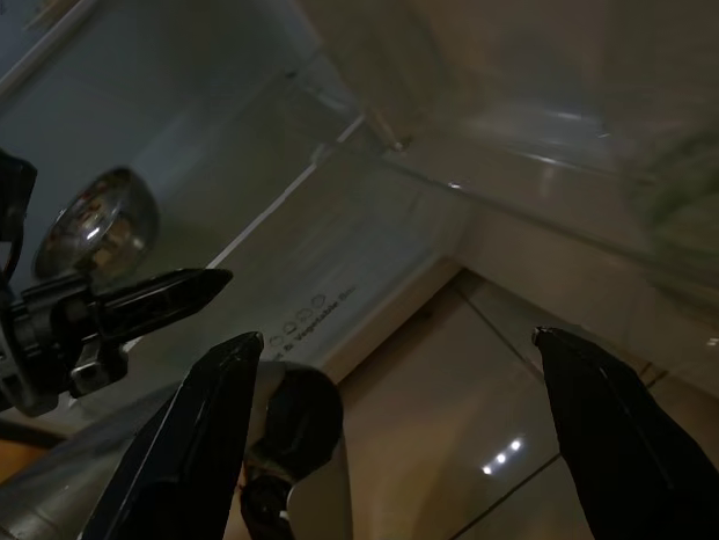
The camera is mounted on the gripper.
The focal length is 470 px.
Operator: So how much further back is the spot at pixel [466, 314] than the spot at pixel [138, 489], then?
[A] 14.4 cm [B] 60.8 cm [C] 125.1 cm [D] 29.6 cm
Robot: B
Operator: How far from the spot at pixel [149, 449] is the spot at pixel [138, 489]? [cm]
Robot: 0.7 cm
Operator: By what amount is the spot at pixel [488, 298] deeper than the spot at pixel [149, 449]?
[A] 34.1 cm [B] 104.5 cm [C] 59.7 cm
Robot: C
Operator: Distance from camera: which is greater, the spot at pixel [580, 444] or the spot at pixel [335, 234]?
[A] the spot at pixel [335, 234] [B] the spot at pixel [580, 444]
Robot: A
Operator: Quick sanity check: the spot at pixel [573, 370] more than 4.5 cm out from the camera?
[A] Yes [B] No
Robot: A
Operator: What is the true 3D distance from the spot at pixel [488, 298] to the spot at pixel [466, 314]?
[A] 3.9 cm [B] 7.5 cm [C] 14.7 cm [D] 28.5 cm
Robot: A
